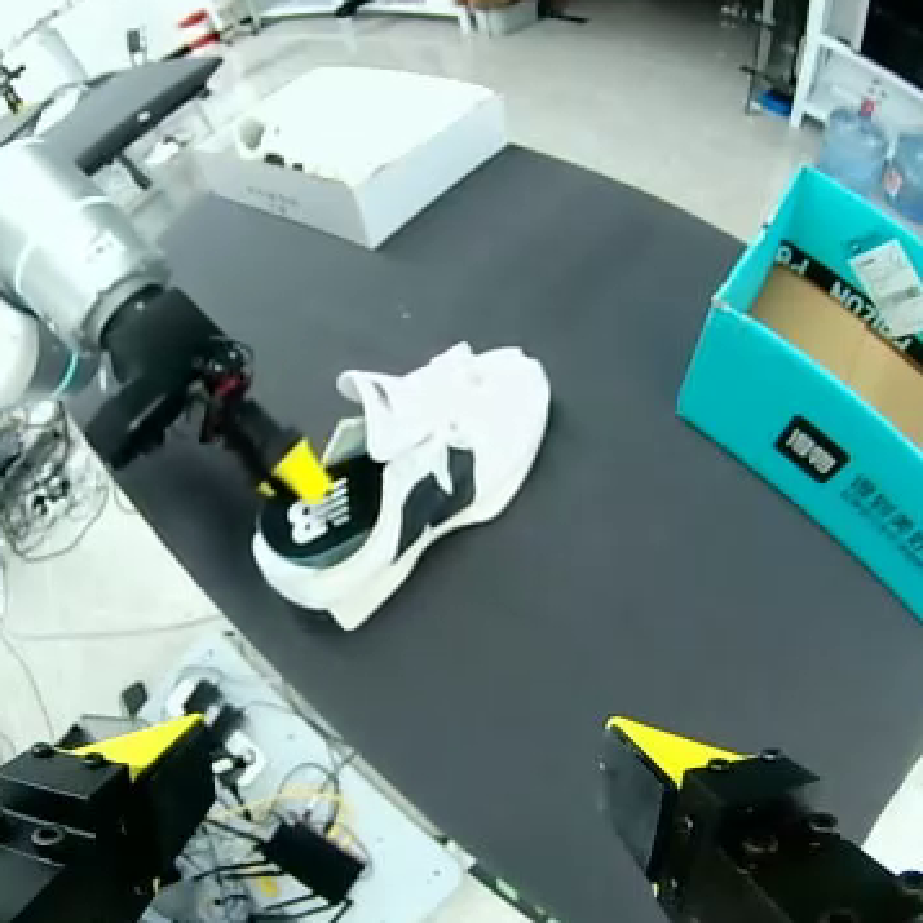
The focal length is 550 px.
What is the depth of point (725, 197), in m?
1.50
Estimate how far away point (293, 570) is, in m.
0.39
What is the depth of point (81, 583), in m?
1.48
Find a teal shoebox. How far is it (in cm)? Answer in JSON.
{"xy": [815, 456], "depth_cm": 34.5}
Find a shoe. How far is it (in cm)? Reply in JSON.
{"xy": [445, 443], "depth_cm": 40.9}
